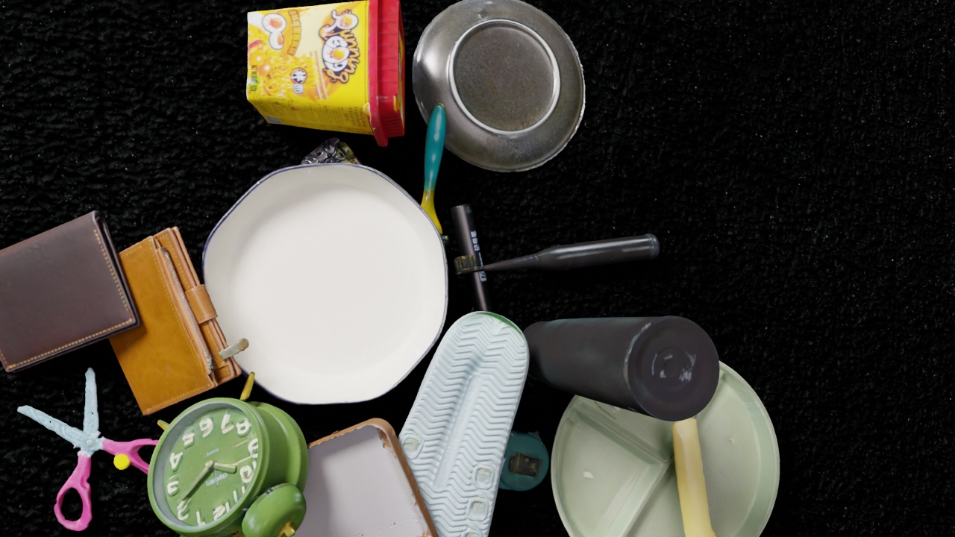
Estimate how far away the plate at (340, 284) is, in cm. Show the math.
Edge pixels: (204, 283), (447, 283)
Physical size across the line of sight ≈ 20.8 cm
Size in the image = 447 − 204 = 243 px
Focal length ≈ 680 px
Distance = focal length × physical size ÷ size in the image = 680 × 20.8 ÷ 243 = 58.2 cm
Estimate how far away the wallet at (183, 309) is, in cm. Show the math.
Edge pixels: (127, 248), (192, 397)
Physical size across the line of sight ≈ 13.1 cm
Size in the image = √((192 − 127)² + (397 − 248)²) = 163 px
Distance = focal length × physical size ÷ size in the image = 680 × 13.1 ÷ 163 = 54.7 cm
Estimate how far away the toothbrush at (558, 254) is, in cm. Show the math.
Edge pixels: (455, 269), (659, 245)
Physical size across the line of sight ≈ 19.7 cm
Size in the image = √((659 − 455)² + (269 − 245)²) = 205 px
Distance = focal length × physical size ÷ size in the image = 680 × 19.7 ÷ 205 = 65.3 cm
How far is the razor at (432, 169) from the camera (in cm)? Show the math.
Edge pixels: (441, 104), (438, 231)
Physical size across the line of sight ≈ 11.9 cm
Size in the image = √((441 − 438)² + (231 − 104)²) = 127 px
Distance = focal length × physical size ÷ size in the image = 680 × 11.9 ÷ 127 = 63.7 cm
